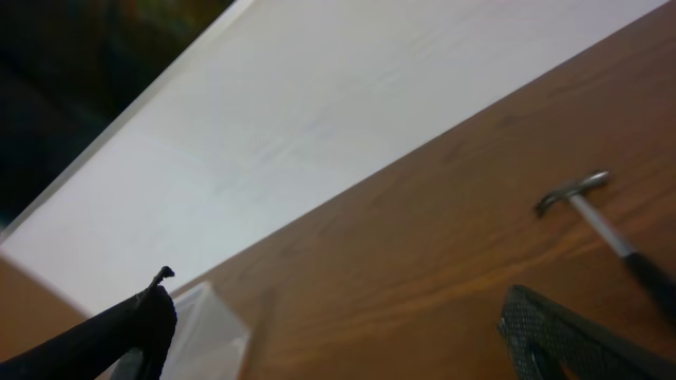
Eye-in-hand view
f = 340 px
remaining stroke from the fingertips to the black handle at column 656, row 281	0.103 m.
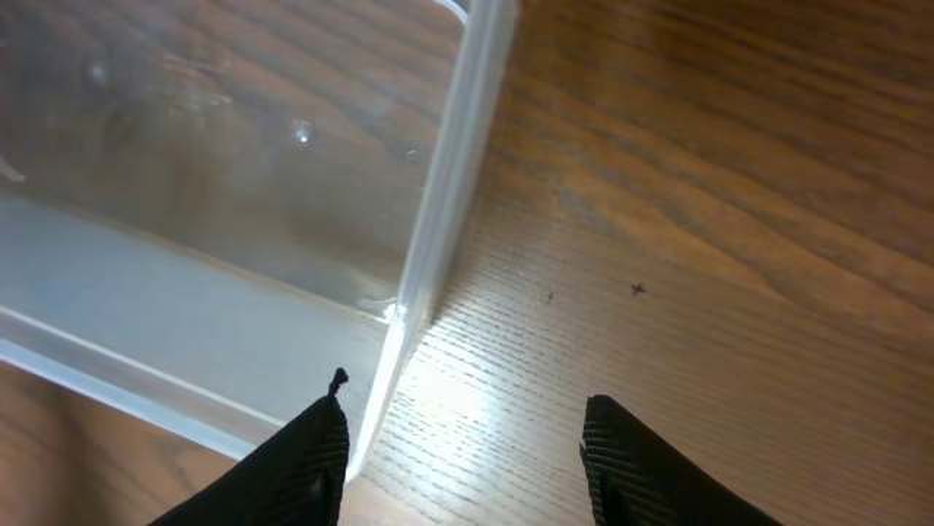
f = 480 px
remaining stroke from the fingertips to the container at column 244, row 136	0.167 m.
